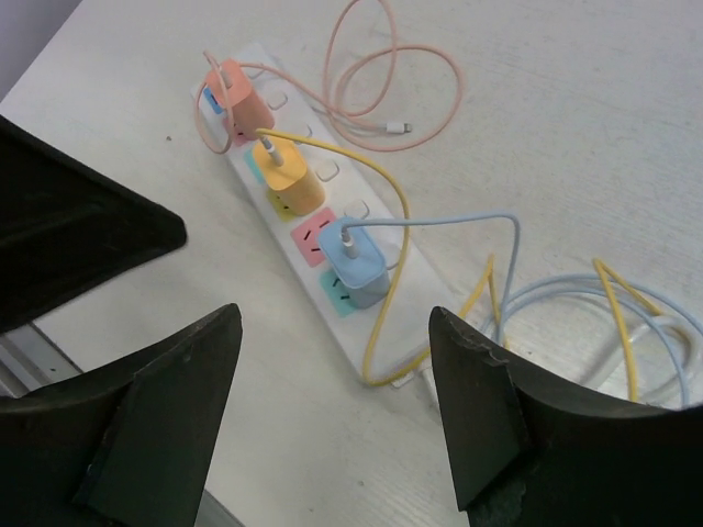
Operator: Which direction, right or left, must x grow across the image so that the white power strip gets a larger x than the yellow plug @ 291,180?
Robot: right
Operator: Seen from the camera, does reaching the yellow plug @ 291,180 from its right put the hand between the white power strip and the yellow plug @ 291,180?
Robot: yes
